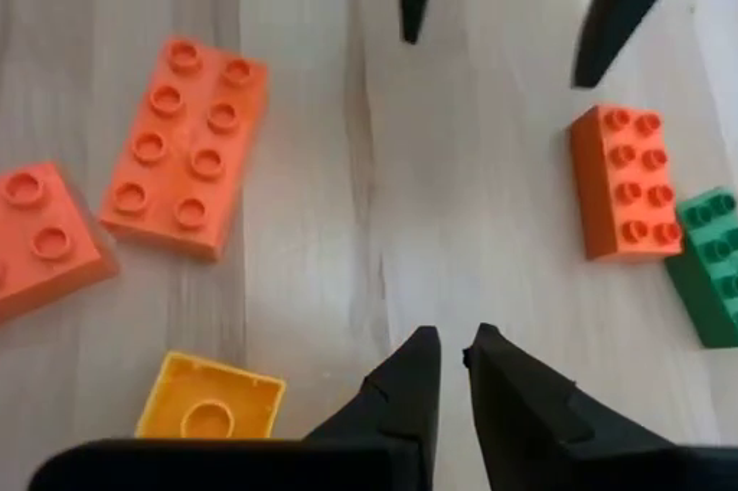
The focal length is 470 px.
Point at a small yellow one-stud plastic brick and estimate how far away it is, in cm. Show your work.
Location: (214, 402)
Endpoints: (152, 392), (272, 425)
Size in the image = √((272 − 152)² + (425 − 392)²) = 124 px
True size ≈ 3.1 cm
Depth = focal length × true size ÷ size in the image = 470 × 3.1 ÷ 124 = 11.8 cm
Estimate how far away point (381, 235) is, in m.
0.170
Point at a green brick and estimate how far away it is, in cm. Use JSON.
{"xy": [719, 272], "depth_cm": 19.2}
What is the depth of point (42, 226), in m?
0.119
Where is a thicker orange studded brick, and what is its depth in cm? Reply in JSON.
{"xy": [172, 195], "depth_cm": 13.3}
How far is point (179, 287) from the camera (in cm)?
14.6
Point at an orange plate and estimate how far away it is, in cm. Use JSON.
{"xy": [28, 252], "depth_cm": 11.9}
